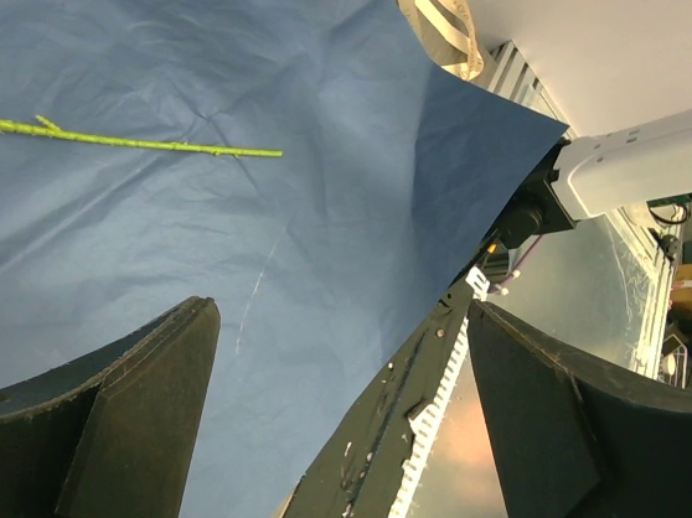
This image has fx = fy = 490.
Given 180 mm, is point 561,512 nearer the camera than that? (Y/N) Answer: Y
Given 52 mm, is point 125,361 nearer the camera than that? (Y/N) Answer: N
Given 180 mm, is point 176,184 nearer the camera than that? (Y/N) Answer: N
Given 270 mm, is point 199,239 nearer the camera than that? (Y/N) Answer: N
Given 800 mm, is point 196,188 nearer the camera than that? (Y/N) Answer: Y
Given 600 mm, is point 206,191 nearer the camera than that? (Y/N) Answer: Y
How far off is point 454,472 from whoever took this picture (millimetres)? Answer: around 517 mm
